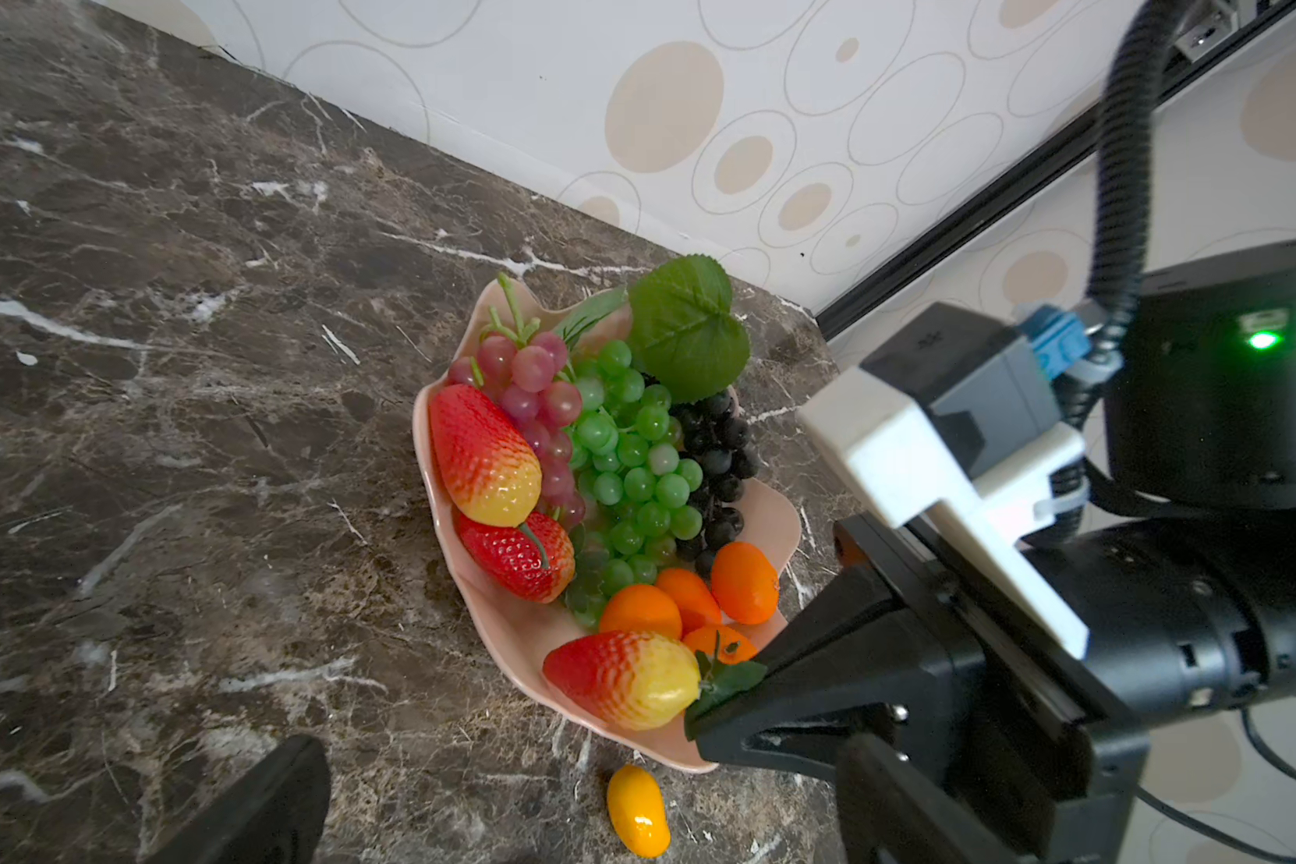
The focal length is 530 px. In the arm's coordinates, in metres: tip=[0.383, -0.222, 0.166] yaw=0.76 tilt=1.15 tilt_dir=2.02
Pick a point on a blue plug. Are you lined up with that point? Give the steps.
Blue plug: at (1053, 340)
Going straight down, the gripper lands at: (346, 813)
Offset right in the image ≈ 0.086 m
Offset up in the image ≈ 0.083 m
Image right, in the arm's axes = (cos(yaw), sin(yaw)) = (cos(0.76), sin(0.76)) = (0.725, 0.689)
Image up, in the arm's axes = (-sin(yaw), cos(yaw)) = (-0.689, 0.725)
Move = offset right × image right + offset up × image up = 0.086 × (0.725, 0.689) + 0.083 × (-0.689, 0.725) = (0.005, 0.119) m
Target = tip + move = (0.383, -0.222) + (0.005, 0.119) = (0.388, -0.103) m
Distance to move = √(0.005² + 0.119²) = 0.119 m
Lined up (within 0.02 m)? 0.119 ≥ 0.02, so no
